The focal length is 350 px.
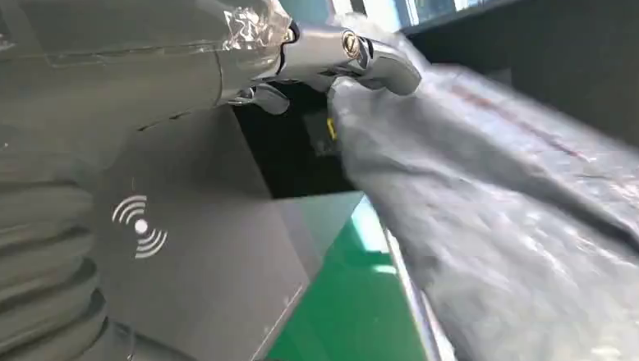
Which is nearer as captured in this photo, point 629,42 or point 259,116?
point 629,42

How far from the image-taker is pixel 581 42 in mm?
233

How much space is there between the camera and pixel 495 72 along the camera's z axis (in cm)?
26.8

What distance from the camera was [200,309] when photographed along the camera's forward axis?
1.147 feet

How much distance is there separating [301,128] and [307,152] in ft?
0.091

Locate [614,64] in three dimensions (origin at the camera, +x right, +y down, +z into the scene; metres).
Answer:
(0.202, -0.080, 0.230)

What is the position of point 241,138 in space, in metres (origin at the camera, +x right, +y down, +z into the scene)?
(-0.094, -0.051, 0.429)

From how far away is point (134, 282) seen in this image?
297mm

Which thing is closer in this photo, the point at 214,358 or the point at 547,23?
the point at 547,23

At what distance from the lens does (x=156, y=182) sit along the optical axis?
0.326 m

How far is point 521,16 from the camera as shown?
9.62 inches

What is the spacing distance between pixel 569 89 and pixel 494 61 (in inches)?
2.23

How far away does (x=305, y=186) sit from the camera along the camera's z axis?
421 mm

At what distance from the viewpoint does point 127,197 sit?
30.2cm

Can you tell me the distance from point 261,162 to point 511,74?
288 millimetres

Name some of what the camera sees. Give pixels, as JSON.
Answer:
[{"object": "blurred parcel", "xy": [513, 227]}]

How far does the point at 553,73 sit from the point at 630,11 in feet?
0.173
